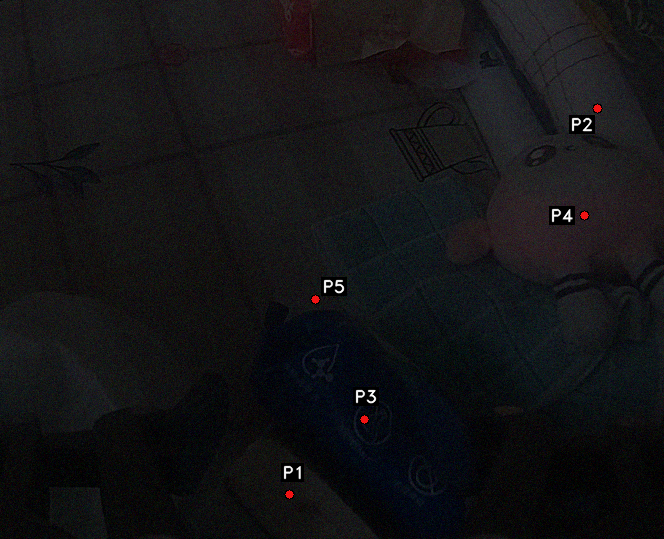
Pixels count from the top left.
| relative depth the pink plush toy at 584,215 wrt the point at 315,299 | -4.6 cm |
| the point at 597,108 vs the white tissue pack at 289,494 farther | The point at 597,108 |
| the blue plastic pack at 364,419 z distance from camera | 16.7 cm |
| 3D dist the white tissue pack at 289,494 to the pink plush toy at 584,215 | 16.6 cm |
